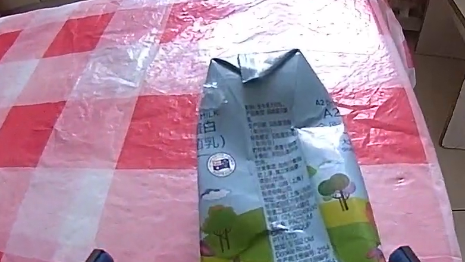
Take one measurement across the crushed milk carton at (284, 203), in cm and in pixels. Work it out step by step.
Physical span ≈ 6.0 cm
Endpoints: (198, 219), (366, 189)
Span in the image = √((366 - 198)² + (219 - 189)²) = 171 px
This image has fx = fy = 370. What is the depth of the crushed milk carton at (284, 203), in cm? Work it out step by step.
Depth = focal length × physical span / span in the image = 370 × 6.0 / 171 = 13.0 cm
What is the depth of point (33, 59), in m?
0.269
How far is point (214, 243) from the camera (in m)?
0.123
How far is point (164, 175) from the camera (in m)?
0.184
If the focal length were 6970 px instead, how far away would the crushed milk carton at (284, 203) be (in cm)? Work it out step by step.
Depth = focal length × physical span / span in the image = 6970 × 6.0 / 171 = 244.6 cm
